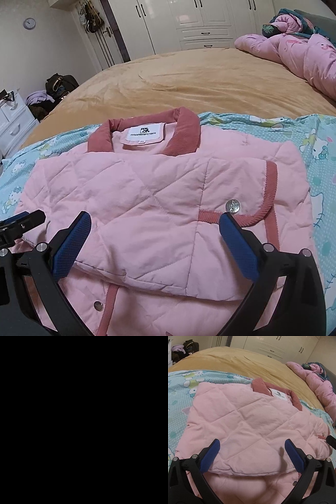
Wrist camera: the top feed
closest to lens, pixel <40, 99> or pixel <116, 84> ... Pixel <116, 84>
pixel <244, 60> camera range ... 0.728 m
pixel <116, 155> depth from viewpoint ... 0.218 m
pixel <116, 253> range from camera ... 0.124 m
pixel <167, 204> depth from viewpoint ... 0.155 m
